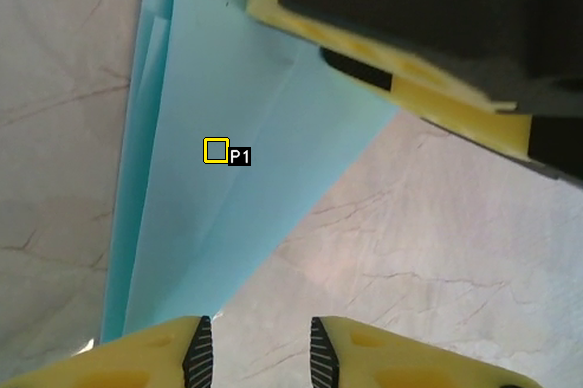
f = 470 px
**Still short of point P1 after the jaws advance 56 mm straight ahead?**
No

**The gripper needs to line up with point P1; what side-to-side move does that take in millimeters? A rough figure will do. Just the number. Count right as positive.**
-10

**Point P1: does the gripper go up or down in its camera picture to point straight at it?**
up

